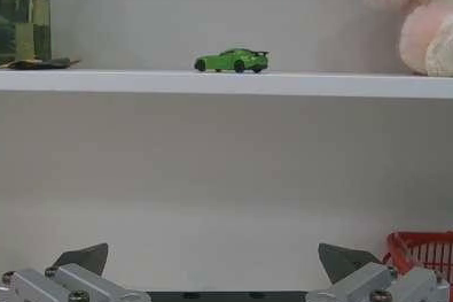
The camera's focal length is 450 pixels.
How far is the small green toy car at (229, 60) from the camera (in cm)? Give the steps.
True size ≈ 7.8 cm
Endpoints: (195, 60), (267, 60)
Size in the image = 267 - 195 = 72 px
Depth = focal length · true size / size in the image = 450 · 7.8 / 72 = 48.8 cm
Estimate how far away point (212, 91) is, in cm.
41.4
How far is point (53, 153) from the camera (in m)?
0.692
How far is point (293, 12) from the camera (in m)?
0.622
